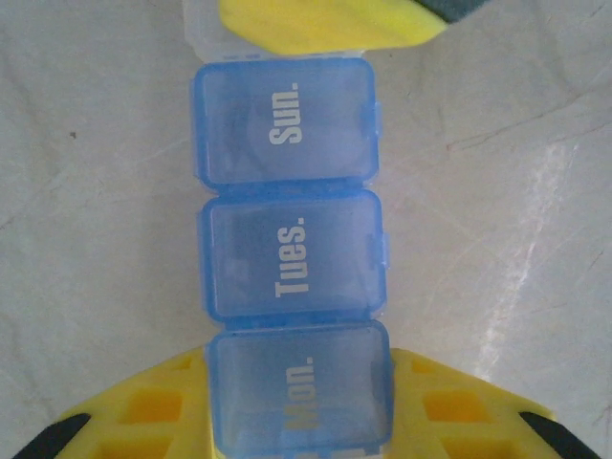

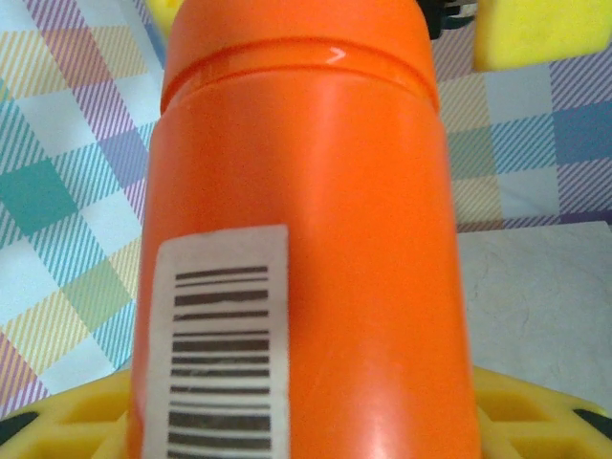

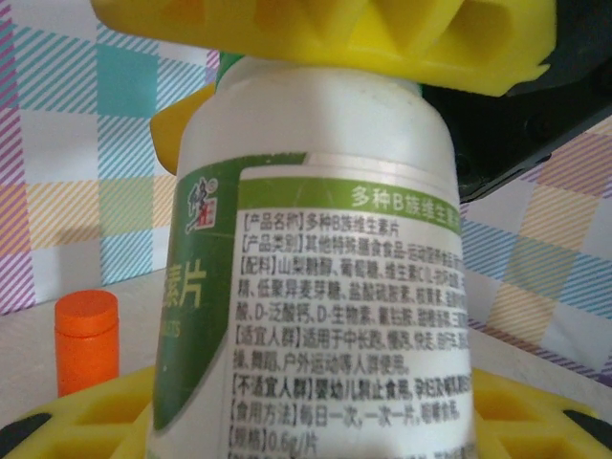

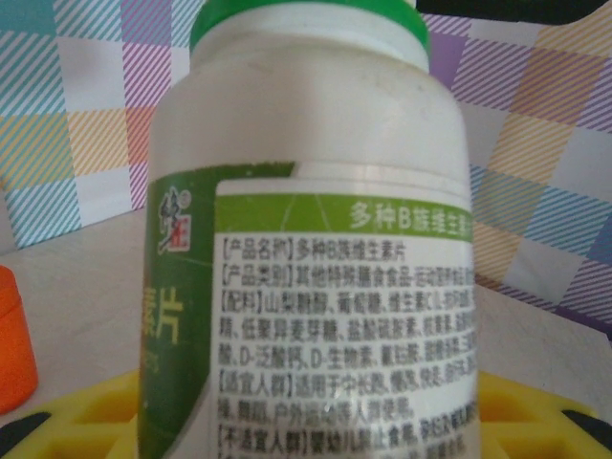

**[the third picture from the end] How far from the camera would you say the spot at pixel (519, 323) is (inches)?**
17.0 inches

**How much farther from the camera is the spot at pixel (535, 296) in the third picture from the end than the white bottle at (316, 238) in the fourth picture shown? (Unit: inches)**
16.3 inches

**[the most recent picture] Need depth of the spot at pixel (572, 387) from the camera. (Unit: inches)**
16.3 inches

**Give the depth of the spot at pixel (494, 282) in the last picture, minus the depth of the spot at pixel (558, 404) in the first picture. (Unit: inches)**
20.6 inches

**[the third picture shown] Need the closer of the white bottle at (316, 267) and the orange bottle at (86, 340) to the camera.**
the white bottle

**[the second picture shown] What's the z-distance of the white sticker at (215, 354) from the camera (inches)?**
1.9 inches

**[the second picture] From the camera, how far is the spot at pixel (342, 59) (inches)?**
2.1 inches

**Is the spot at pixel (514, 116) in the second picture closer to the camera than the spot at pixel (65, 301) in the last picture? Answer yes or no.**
no

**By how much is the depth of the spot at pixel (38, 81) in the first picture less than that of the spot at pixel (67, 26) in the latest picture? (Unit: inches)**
13.7 inches

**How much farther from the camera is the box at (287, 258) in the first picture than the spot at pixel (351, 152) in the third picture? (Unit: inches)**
1.0 inches

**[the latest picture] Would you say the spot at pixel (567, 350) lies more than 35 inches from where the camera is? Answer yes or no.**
no

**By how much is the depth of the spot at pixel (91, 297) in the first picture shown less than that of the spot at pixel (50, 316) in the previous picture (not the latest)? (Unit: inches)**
14.9 inches

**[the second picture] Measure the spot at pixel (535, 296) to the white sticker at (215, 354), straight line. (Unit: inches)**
20.5 inches

